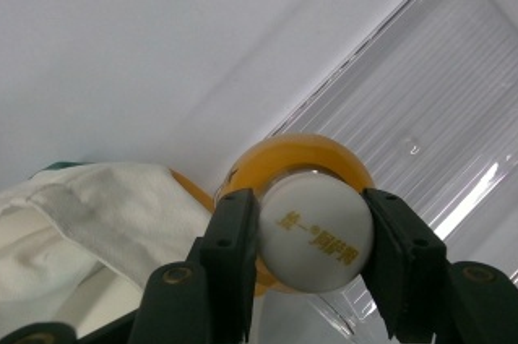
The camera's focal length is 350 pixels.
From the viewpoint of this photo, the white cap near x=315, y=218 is 9.0 cm away.
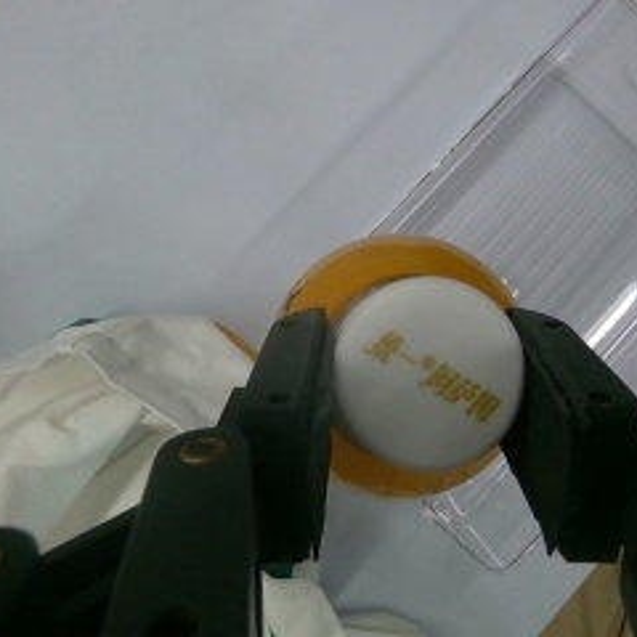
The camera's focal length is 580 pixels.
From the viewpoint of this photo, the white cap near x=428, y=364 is 9.1 cm away.
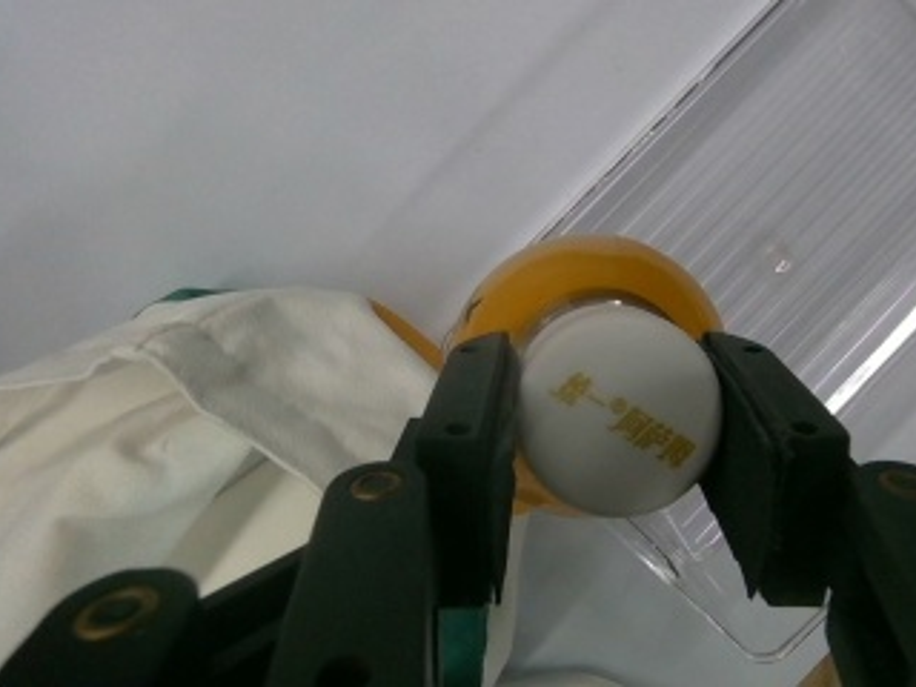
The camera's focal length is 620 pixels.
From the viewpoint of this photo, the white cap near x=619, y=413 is 9.0 cm away.
